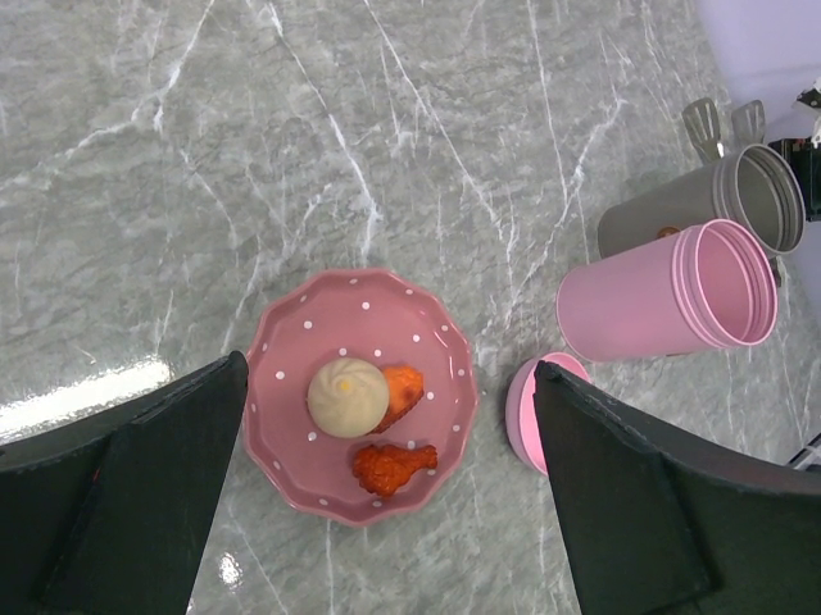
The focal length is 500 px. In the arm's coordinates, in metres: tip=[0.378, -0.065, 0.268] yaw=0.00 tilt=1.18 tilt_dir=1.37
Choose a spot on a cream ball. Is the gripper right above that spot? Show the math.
Cream ball: at (349, 393)
Where the gripper would land: (258, 409)
Gap right in the picture ≈ 0.054 m
Gap up in the picture ≈ 0.010 m
Picture right, in the arm's axes = (cos(yaw), sin(yaw)) = (cos(0.00), sin(0.00)) = (1.000, 0.000)
Picture up, in the arm's axes = (-sin(yaw), cos(yaw)) = (0.000, 1.000)
Move = gap right × picture right + gap up × picture up = 0.054 × (1.000, 0.000) + 0.010 × (0.000, 1.000) = (0.054, 0.010) m
Target = tip + move = (0.378, -0.065) + (0.054, 0.010) = (0.432, -0.055) m
Distance to move = √(0.054² + 0.010²) = 0.055 m
Lined up (within 0.02 m)? 0.055 ≥ 0.02, so no
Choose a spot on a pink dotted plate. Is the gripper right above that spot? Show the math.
Pink dotted plate: at (366, 314)
Where the gripper would land: (258, 409)
Gap right in the picture ≈ 0.080 m
Gap up in the picture ≈ 0.080 m
Picture right, in the arm's axes = (cos(yaw), sin(yaw)) = (cos(0.00), sin(0.00)) = (1.000, 0.000)
Picture up, in the arm's axes = (-sin(yaw), cos(yaw)) = (0.000, 1.000)
Move = gap right × picture right + gap up × picture up = 0.080 × (1.000, 0.000) + 0.080 × (0.000, 1.000) = (0.080, 0.080) m
Target = tip + move = (0.378, -0.065) + (0.080, 0.080) = (0.458, 0.015) m
Distance to move = √(0.080² + 0.080²) = 0.113 m
Lined up (within 0.02 m)? 0.113 ≥ 0.02, so no
